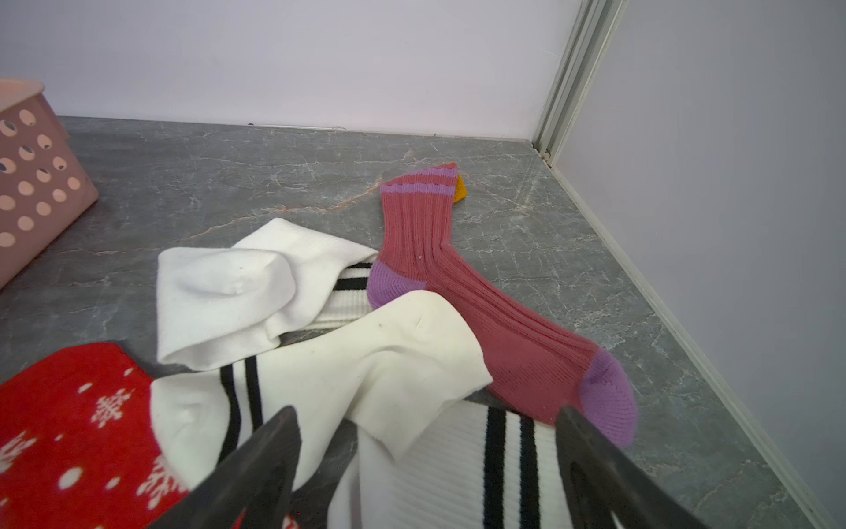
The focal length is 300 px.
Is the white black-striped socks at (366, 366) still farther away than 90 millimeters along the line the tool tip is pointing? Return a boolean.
false

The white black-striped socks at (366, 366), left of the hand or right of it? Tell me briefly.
Left!

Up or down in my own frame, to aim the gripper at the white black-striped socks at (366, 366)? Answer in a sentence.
You'd move down.

